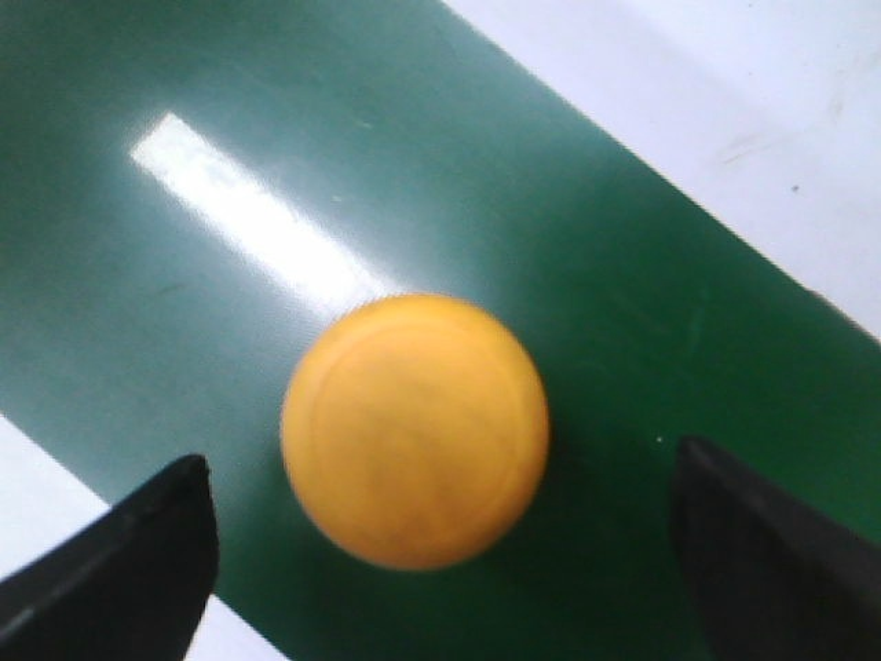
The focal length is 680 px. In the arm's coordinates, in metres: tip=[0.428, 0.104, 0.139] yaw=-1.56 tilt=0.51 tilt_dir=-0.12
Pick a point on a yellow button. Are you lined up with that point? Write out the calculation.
Yellow button: pixel (415, 413)
Spot straight below the gripper: (453, 500)
Error right in the picture ≈ -0.007 m
Error up in the picture ≈ 0.015 m
Picture right, in the arm's axes = (cos(yaw), sin(yaw)) = (cos(-1.56), sin(-1.56)) = (0.011, -1.000)
Picture up, in the arm's axes = (-sin(yaw), cos(yaw)) = (1.000, 0.011)
Move = error right × picture right + error up × picture up = -0.007 × (0.011, -1.000) + 0.015 × (1.000, 0.011) = (0.015, 0.007) m
New position = tip + move = (0.428, 0.104) + (0.015, 0.007) = (0.443, 0.111) m
Distance to move = √(0.015² + 0.007²) = 0.017 m
Lined up (within 0.02 m)? 0.017 < 0.02, so yes
